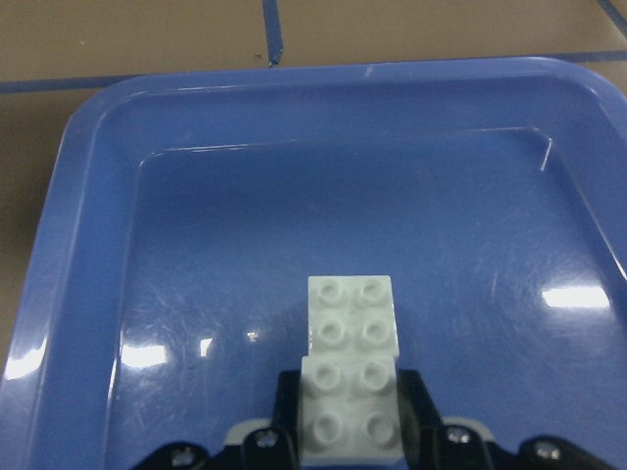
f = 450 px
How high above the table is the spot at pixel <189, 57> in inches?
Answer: 0.0
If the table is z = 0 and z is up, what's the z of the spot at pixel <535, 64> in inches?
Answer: 1.3
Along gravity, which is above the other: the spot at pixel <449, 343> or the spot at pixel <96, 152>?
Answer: spot at pixel <96, 152>
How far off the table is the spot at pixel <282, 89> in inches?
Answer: 1.2
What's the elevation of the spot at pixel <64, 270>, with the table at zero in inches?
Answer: 1.1
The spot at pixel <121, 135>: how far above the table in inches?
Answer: 0.8
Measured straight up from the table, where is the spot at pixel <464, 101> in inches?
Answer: 0.8
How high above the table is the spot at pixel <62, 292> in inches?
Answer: 1.1
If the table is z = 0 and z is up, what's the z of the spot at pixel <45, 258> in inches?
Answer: 1.2
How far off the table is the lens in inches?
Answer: 6.9
